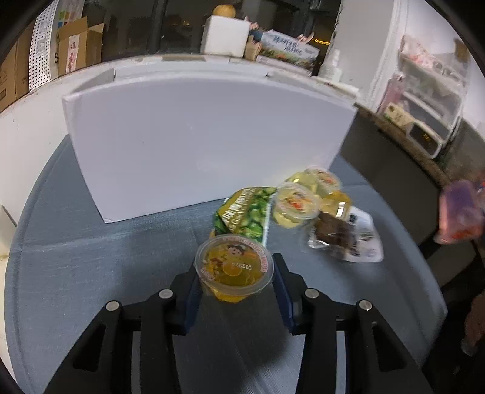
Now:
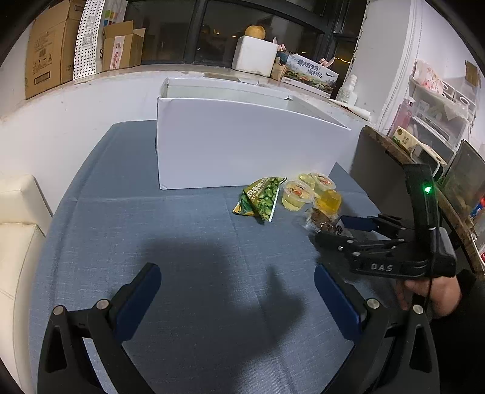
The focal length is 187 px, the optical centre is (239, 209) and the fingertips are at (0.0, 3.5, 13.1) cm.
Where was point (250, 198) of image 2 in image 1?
[228, 226]
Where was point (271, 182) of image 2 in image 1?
[257, 198]
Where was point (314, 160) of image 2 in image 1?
[312, 152]
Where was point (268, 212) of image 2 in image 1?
[257, 246]
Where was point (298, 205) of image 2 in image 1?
[298, 221]
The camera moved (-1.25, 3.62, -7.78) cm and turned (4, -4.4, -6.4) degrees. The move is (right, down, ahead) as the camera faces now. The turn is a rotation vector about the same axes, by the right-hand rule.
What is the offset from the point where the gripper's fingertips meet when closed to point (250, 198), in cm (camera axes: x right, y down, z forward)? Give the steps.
Match in image 1: (228, 226)
Lens distortion: small
Corrected for the turn = (228, 226) rotated by (-4, 4.4, 6.4) degrees = (240, 239)
Parallax in y = 239 - 198 = 41 px
Pixels from centre = 239 - 209 = 30 px
Depth = (focal length · move down - pixels from centre · move ahead) / parallax = (187 · 3.62 - 30 · (-7.78)) / 41 = (676.94 - (-233.4)) / 41 = 910.34 / 41 = 22.2 cm
Right of the camera = (x - centre x) · depth / focal length = (250 - 239) · 22.2 / 187 = 1.3 cm
Down from the camera = (y - centre y) · depth / focal length = (198 - 209) · 22.2 / 187 = -1.3 cm
From the fingertips = (right, down, depth) - fingertips = (1.3, -1.3, 22.2) - (0.0, 3.5, 13.1) = (1.3, -4.8, 9.1) cm
Would the fingertips close on that exact spot? no
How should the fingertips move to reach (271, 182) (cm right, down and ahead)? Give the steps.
Match in image 1: (257, 198)
Lens distortion: small
Corrected for the turn = (257, 198) rotated by (-4, 4.4, 6.4) degrees = (272, 214)
Parallax in y = 214 - 182 = 32 px
Pixels from centre = 214 - 209 = 5 px
Depth = (focal length · move down - pixels from centre · move ahead) / parallax = (187 · 3.62 - 5 · (-7.78)) / 32 = (676.94 - (-38.9)) / 32 = 715.84 / 32 = 22.4 cm
Right of the camera ≈ 4.0 cm
Down from the camera ≈ -3.3 cm
From the fingertips = (right, down, depth) - fingertips = (4.0, -3.3, 22.4) - (0.0, 3.5, 13.1) = (4.0, -6.8, 9.3) cm
Would the fingertips close on that exact spot? no
